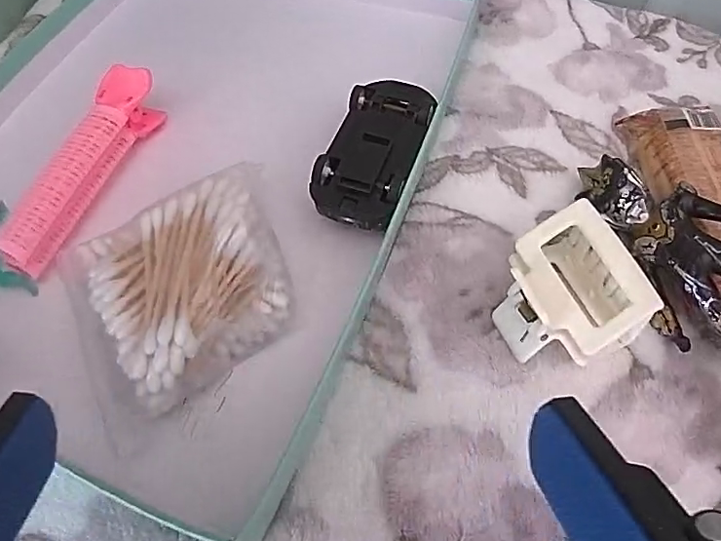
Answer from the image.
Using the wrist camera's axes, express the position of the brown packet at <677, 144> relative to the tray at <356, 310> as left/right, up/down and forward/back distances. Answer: Right by 14.7 cm, up by 6.1 cm, forward by 3.6 cm
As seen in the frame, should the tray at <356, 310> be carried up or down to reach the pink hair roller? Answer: Up
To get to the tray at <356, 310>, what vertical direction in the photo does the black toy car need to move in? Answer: Down
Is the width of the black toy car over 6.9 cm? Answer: No
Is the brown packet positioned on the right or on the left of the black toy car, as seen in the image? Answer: Right
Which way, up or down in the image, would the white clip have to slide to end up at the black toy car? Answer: Up
